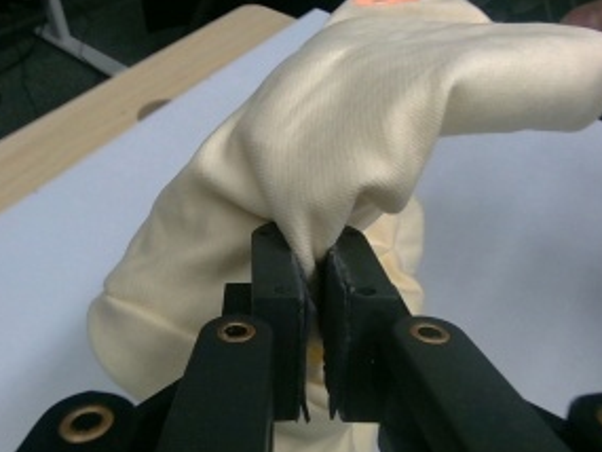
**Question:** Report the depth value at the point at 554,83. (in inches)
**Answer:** About 3.8 in

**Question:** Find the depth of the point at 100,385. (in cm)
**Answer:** About 25.2 cm

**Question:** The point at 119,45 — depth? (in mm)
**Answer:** About 1659 mm

